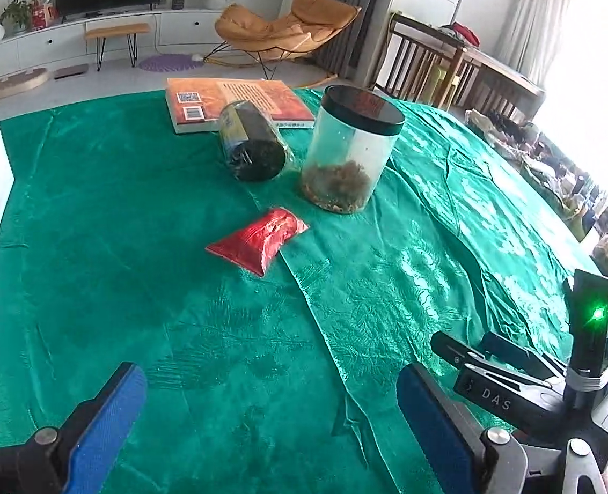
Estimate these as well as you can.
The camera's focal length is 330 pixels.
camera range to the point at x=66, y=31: 1.62 meters
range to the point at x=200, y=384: 0.20 meters
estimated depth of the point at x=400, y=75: 2.22 meters
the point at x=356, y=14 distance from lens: 1.79 meters
